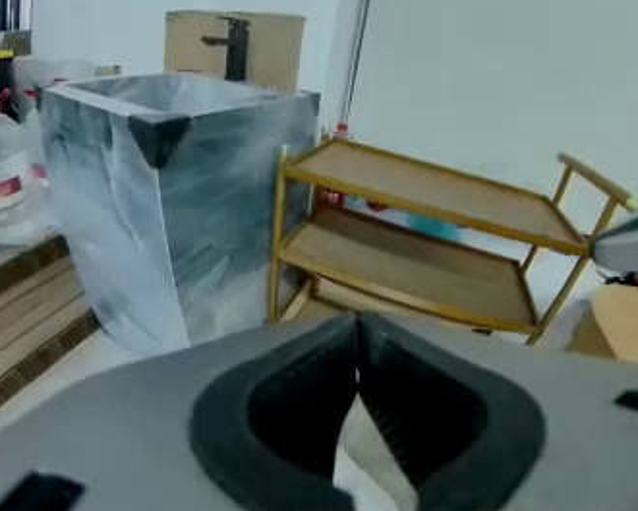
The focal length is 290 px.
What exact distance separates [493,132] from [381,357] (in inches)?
36.14

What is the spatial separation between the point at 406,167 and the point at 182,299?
59.4 cm

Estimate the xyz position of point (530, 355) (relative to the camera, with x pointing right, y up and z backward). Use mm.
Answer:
(56, -31, -71)

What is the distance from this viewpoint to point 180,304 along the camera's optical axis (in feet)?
1.740

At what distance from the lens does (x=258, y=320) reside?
35.07 inches

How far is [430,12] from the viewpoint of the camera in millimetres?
606

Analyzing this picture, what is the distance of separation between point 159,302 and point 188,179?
0.281 meters

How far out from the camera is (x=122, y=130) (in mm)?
354

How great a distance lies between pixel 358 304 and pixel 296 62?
864mm

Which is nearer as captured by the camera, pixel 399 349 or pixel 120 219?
pixel 399 349

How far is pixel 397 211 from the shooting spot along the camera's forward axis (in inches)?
39.67

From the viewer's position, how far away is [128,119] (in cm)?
33.6

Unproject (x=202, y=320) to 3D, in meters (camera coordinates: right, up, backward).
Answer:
(-0.241, -0.141, -0.616)

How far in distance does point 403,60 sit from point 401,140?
258 mm

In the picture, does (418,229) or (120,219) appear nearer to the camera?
(120,219)

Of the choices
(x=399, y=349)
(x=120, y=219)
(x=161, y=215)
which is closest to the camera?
(x=399, y=349)

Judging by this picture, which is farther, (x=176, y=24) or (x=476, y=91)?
(x=176, y=24)

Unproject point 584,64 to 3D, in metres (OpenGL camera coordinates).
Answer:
(0.784, 0.497, -0.518)

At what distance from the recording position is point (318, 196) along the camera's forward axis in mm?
910

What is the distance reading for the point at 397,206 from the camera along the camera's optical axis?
53.8cm

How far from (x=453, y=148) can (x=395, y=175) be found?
1.066 ft

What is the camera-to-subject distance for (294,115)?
0.615 metres

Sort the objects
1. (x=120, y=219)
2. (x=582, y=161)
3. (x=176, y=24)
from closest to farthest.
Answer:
(x=120, y=219) → (x=582, y=161) → (x=176, y=24)
